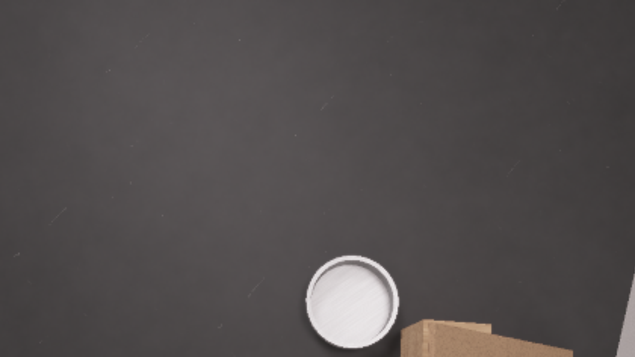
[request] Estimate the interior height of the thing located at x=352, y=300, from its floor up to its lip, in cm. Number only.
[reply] 2.2
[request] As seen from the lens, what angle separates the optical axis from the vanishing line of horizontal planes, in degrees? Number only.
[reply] 71
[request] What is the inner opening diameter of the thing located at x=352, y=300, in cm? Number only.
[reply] 6.2
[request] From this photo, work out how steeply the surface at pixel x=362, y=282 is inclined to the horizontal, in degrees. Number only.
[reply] 0
